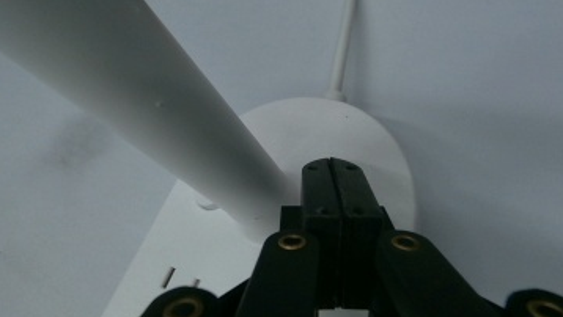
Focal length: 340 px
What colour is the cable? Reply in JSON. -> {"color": "white"}
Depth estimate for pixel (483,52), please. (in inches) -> 5.9 inches
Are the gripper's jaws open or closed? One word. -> Closed
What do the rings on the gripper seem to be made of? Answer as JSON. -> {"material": "metal"}
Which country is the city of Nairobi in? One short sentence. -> Nairobi is in Kenya.
